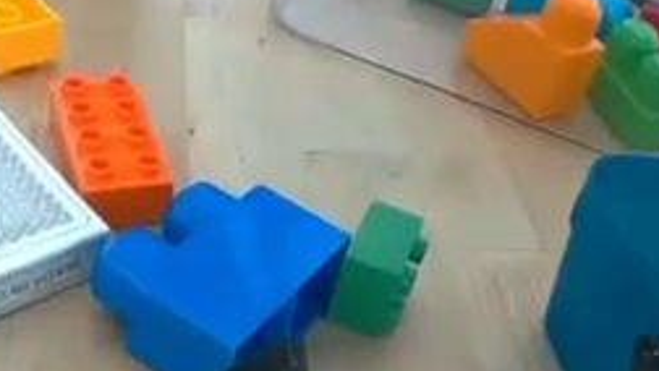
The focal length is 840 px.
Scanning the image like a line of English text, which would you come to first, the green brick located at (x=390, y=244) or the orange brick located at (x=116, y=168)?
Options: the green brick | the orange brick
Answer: the orange brick
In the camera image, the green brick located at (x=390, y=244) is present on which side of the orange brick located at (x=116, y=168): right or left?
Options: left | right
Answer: right
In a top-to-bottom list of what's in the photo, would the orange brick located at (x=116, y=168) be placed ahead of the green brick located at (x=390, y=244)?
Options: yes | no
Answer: yes
